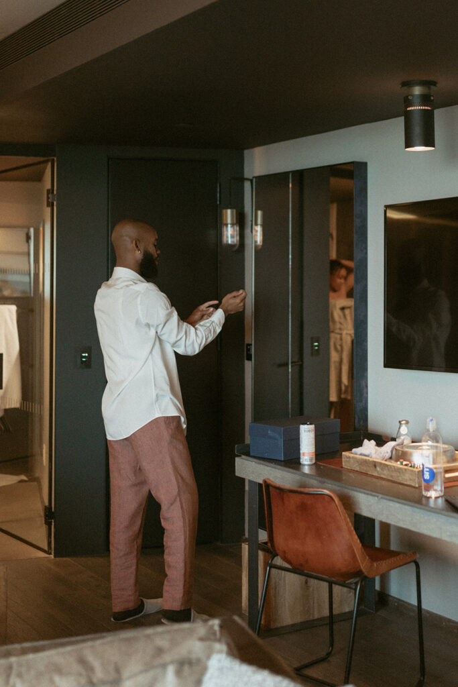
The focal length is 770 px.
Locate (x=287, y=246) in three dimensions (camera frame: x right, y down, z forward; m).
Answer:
(0.31, -0.52, 4.12)

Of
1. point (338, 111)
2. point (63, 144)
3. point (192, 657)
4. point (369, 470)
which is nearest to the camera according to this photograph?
point (192, 657)

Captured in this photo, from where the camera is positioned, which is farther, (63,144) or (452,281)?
(63,144)

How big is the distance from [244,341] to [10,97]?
1876 millimetres

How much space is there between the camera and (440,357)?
3.29 m

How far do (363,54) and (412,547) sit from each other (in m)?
2.17

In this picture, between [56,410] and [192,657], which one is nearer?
[192,657]

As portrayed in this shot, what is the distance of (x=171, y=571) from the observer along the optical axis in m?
3.26

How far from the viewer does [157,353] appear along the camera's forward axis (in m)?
3.29

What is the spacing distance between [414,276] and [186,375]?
5.17 ft

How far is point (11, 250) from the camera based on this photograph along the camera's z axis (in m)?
4.40

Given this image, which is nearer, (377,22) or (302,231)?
(377,22)

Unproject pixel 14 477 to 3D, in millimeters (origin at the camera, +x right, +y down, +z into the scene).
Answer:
(-1263, 787, 4512)

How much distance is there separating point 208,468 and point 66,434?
0.85m

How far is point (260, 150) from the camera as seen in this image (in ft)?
14.4

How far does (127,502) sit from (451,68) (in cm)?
221

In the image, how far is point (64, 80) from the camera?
3.08 metres

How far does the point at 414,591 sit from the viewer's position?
353 cm

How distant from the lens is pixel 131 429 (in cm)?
328

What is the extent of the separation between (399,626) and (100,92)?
8.68 ft

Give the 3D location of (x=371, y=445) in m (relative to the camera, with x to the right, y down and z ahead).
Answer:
(0.55, 0.39, 2.96)

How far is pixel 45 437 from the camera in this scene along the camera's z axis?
444cm

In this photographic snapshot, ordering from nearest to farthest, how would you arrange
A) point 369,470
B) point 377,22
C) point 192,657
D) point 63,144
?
point 192,657 < point 377,22 < point 369,470 < point 63,144
